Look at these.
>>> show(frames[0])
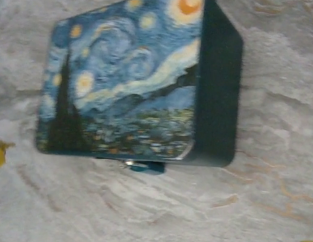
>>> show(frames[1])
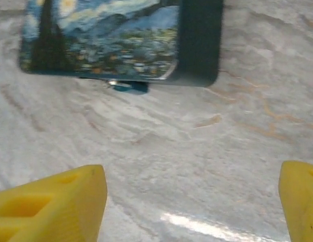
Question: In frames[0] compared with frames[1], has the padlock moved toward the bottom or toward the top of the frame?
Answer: toward the bottom

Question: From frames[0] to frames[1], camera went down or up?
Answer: down

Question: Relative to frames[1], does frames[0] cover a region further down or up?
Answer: up

